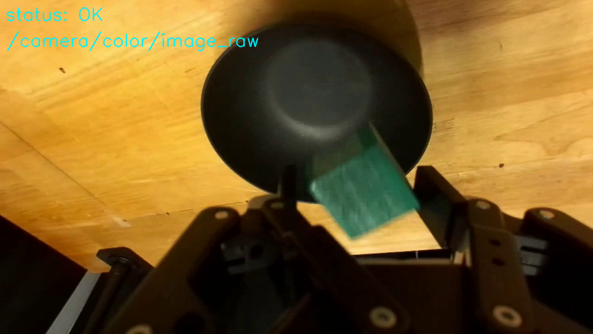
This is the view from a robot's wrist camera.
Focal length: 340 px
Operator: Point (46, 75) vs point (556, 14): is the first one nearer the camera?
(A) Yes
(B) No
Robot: B
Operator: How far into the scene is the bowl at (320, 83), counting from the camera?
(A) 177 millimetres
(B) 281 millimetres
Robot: B
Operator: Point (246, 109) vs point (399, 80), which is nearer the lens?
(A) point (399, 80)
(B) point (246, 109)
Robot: A
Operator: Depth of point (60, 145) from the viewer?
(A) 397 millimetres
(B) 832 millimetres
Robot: A
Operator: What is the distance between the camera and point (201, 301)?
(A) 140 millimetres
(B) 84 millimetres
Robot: B
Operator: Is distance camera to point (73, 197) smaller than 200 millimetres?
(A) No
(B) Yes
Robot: A
